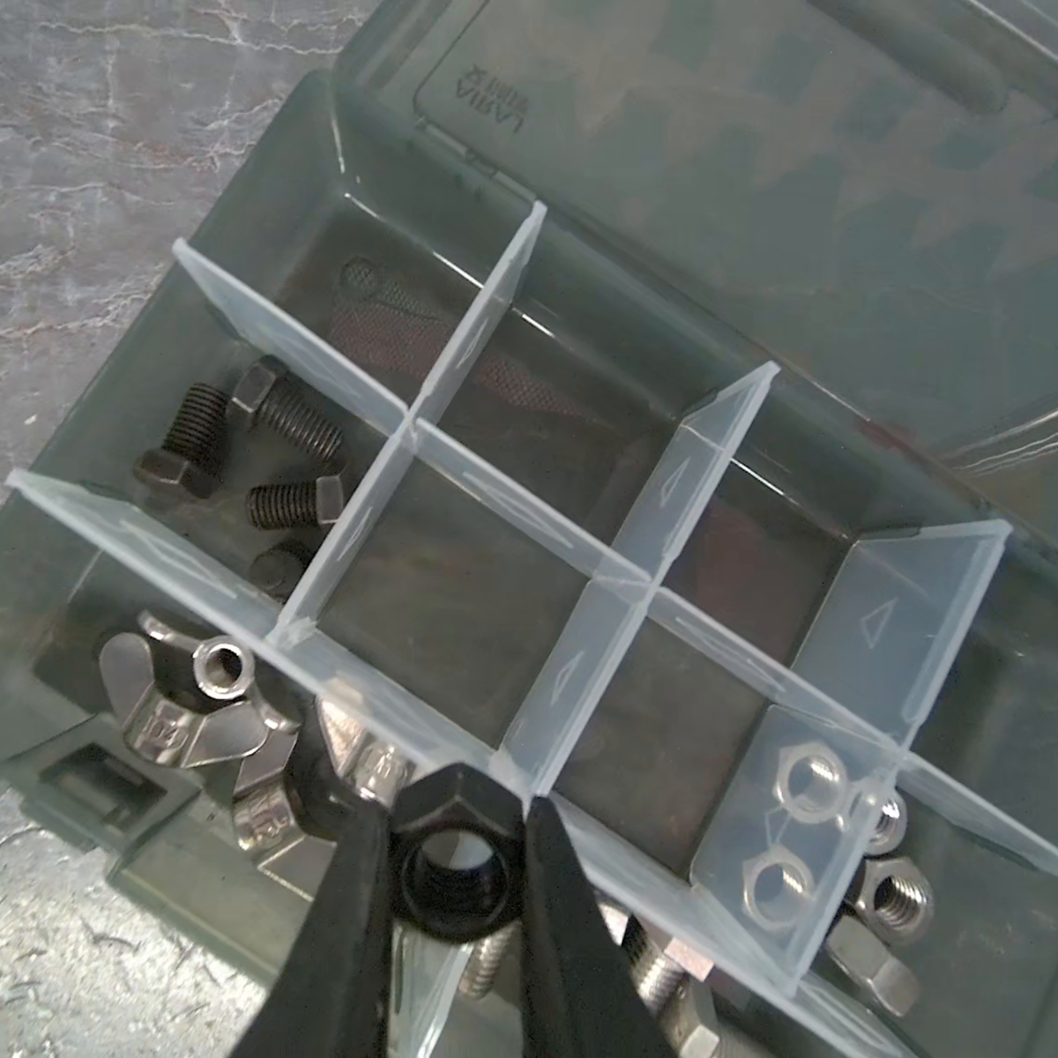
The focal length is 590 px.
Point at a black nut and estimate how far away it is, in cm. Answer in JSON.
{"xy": [457, 887], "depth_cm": 7.7}
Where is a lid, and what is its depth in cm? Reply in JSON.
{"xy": [927, 189], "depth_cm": 22.5}
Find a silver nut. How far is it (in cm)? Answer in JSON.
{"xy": [891, 897], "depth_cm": 19.2}
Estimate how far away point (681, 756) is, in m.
0.20
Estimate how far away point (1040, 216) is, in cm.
22.7
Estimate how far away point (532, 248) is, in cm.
16.7
